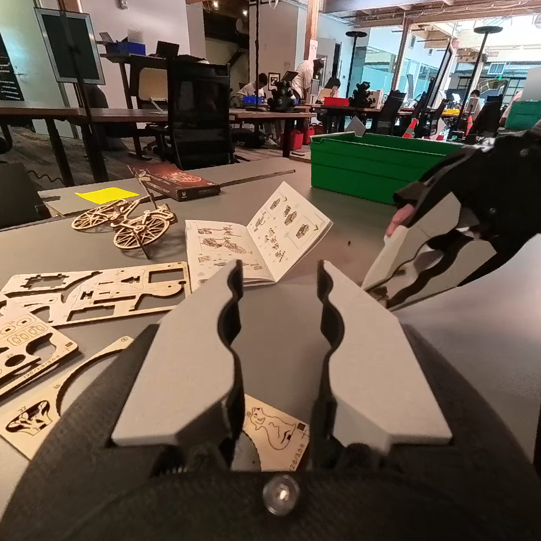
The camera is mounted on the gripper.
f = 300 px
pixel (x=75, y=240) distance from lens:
403 mm
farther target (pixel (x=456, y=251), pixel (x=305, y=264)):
Pixel (x=305, y=264)
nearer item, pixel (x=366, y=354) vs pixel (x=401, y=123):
Pixel (x=366, y=354)
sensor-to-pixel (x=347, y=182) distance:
628 mm
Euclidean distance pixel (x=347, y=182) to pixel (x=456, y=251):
425 mm
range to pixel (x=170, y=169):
689 mm
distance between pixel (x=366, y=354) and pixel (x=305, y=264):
285 mm
